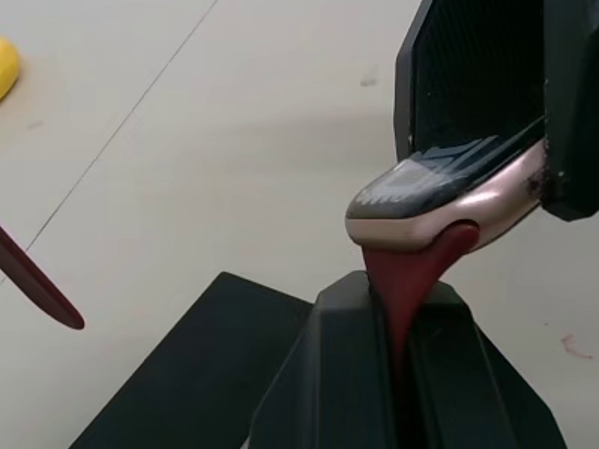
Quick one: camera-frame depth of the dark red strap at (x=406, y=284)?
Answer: approx. 0.073 metres
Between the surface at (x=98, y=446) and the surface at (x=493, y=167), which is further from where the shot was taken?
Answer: the surface at (x=98, y=446)
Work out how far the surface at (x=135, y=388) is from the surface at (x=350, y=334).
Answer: approx. 0.183 metres
